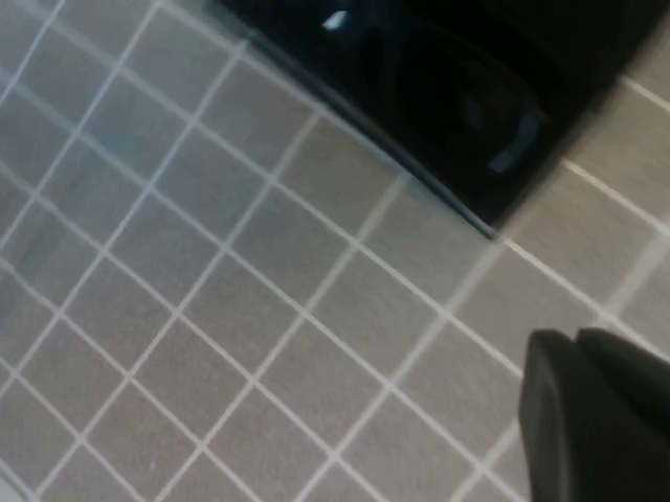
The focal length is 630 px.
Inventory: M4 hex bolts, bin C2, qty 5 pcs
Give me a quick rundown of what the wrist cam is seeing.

The view looks down on a grey-brown tiled surface with a grid of lighter lines running diagonally. A glossy black object with a straight edge and a corner sits at the top, and part of a dark shape, likely the gripper, shows at the lower right. The image is a bit blurry.

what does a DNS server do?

It translates domain names into IP addresses so computers can find each other on a network.

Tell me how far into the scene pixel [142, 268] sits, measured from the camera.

298 millimeters

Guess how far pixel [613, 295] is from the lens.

254 millimeters

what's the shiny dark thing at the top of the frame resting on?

It's resting on the tiled surface.

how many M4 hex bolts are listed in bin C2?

5 pcs

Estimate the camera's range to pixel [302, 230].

282 millimeters

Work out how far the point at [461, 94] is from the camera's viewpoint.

255 millimeters

